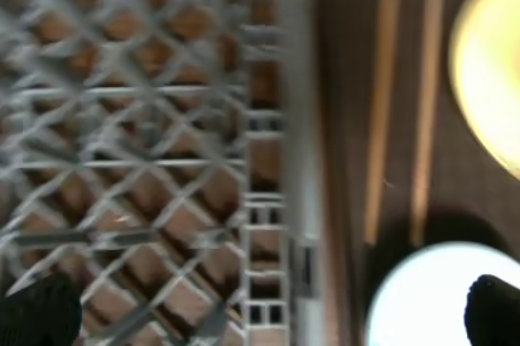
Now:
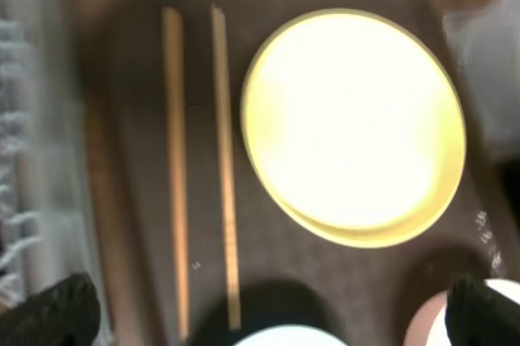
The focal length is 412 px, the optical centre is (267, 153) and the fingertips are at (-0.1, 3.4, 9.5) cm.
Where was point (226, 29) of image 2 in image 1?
out of view
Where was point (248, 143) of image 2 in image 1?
[454, 81]
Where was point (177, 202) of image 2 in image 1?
[378, 122]
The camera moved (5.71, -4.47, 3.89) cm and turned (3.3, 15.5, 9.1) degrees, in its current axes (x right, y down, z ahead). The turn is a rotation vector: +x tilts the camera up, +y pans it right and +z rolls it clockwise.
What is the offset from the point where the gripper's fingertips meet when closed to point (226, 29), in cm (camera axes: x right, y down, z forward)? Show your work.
Same point in image 1: out of view, so can't triangulate
Estimated depth ≈ 32.3 cm
Right of the camera = (x - centre x) × depth / focal length = (226 - 267) × 32.3 / 412 = -3.2 cm
Down from the camera = (y - centre y) × depth / focal length = (29 - 153) × 32.3 / 412 = -9.7 cm
From the fingertips = (right, down, depth) - fingertips = (-3.2, -9.7, 32.3) - (-0.1, 3.4, 9.5) = (-3.1, -13.1, 22.8) cm
Would closing now pinch that exact spot? no
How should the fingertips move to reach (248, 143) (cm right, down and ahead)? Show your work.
Same point in image 1: (454, 81)
Lens distortion: small
Without the rotation = (454, 81) rotated by (-3.3, -15.5, -9.1) degrees = (321, 92)
Parallax in x = 321 - 248 = 73 px
Pixels from centre = 321 - 267 = 54 px
Depth = (focal length × move right - pixels from centre × move ahead) / parallax = (412 × 5.71 - 54 × 3.89) / 73 = (2352.52 - 210.06) / 73 = 2142.46 / 73 = 29.3 cm
Right of the camera = (x - centre x) × depth / focal length = (248 - 267) × 29.3 / 412 = -1.4 cm
Down from the camera = (y - centre y) × depth / focal length = (143 - 153) × 29.3 / 412 = -0.7 cm
From the fingertips = (right, down, depth) - fingertips = (-1.4, -0.7, 29.3) - (-0.1, 3.4, 9.5) = (-1.3, -4.1, 19.8) cm
Would closing now pinch that exact spot? no
